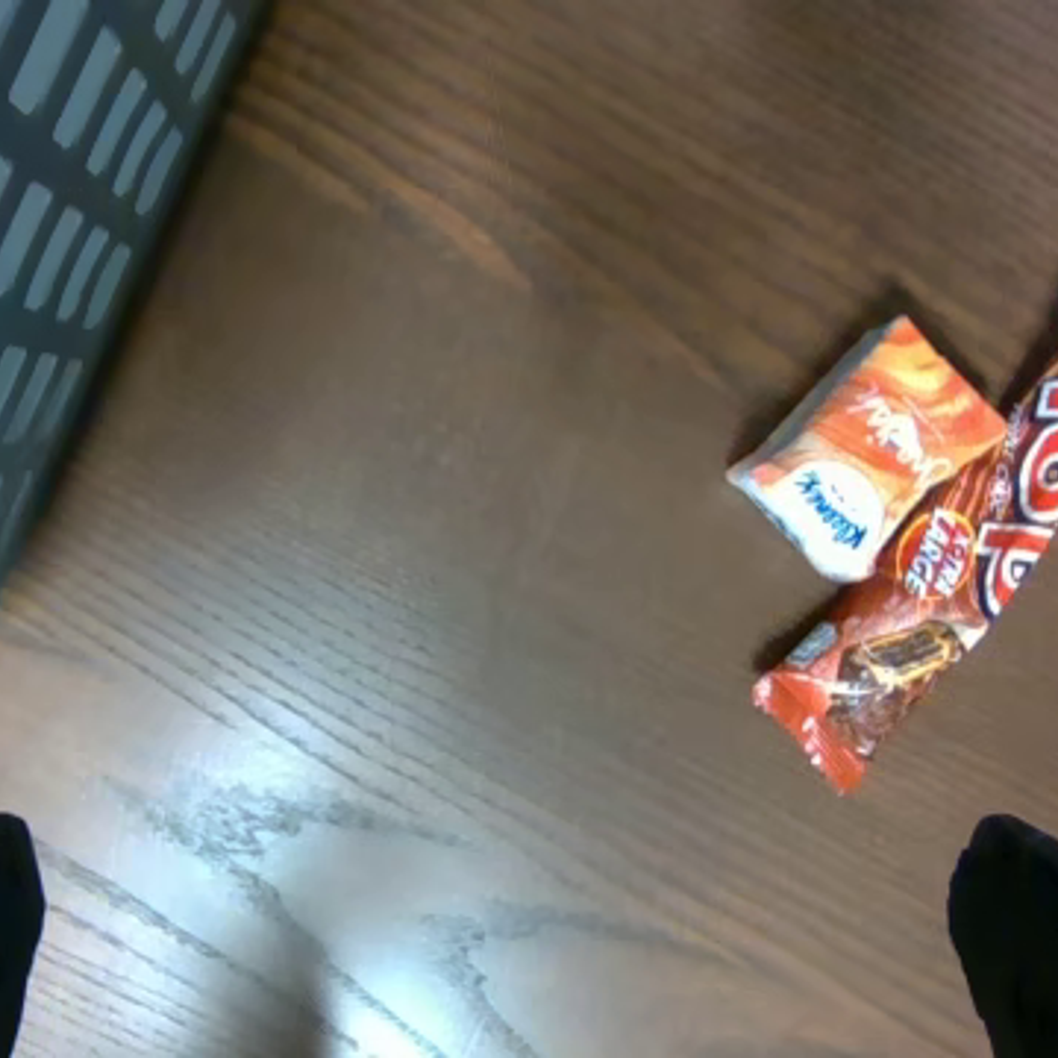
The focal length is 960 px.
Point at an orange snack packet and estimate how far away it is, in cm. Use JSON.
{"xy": [891, 424], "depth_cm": 29.8}
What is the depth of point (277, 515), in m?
0.33
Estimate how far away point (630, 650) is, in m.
0.34
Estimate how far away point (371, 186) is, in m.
0.33
